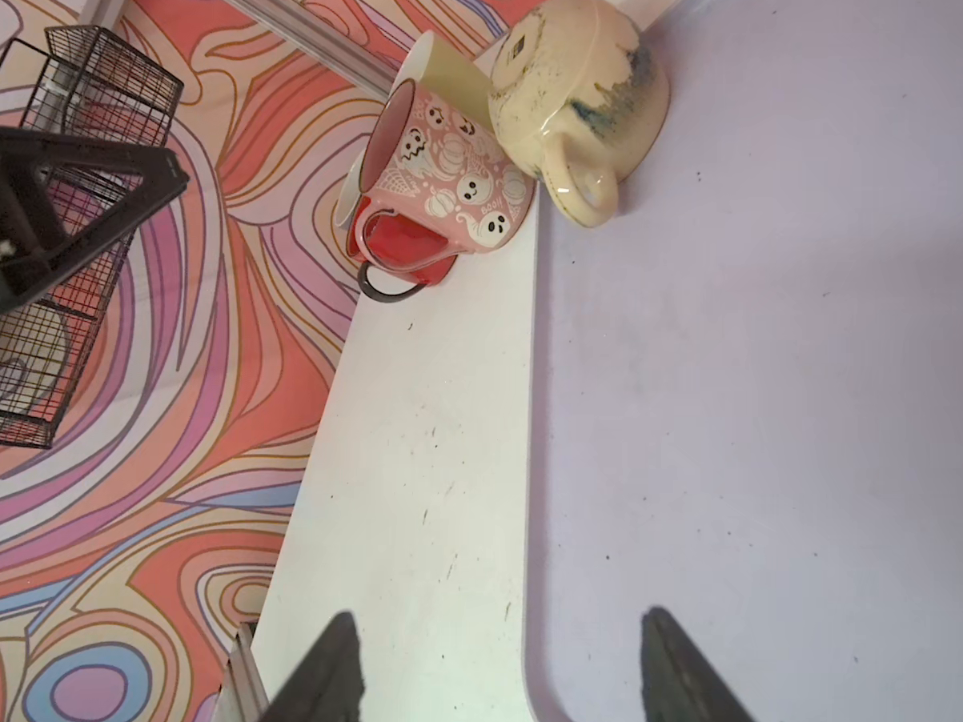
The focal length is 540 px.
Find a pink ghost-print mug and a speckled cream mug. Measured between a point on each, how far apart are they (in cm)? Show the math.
Pink ghost-print mug: at (443, 178), depth ≈ 39.2 cm
Speckled cream mug: at (581, 85), depth ≈ 29.3 cm
Offset across the image ≈ 8.7 cm
Depth offset = 39.2 − 29.3 = 9.9 cm
Straight-line distance = √(offset across the image² + depth offset²) = √(8.7² + 9.9²) = 13.2 cm
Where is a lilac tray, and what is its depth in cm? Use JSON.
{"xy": [912, 402], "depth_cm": 18.1}
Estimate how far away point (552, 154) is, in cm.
30.1
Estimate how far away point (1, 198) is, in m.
0.207
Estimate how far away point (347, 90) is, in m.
0.785
